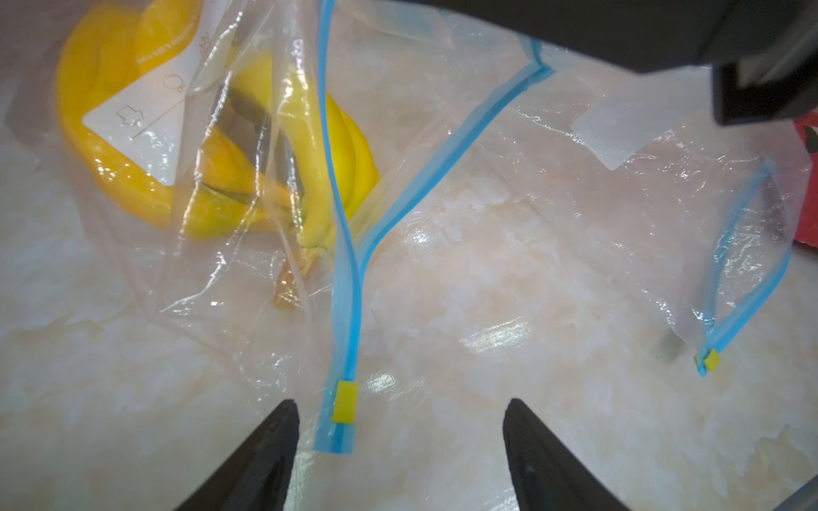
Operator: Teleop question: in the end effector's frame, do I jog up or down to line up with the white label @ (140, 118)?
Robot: To aim directly at the white label @ (140, 118), the end effector must shift, in its own frame, up.
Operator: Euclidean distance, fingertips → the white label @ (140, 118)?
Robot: Straight-line range from the fingertips to the white label @ (140, 118): 156 millimeters.
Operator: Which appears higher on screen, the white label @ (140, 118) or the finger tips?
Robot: The white label @ (140, 118) is higher in the picture.
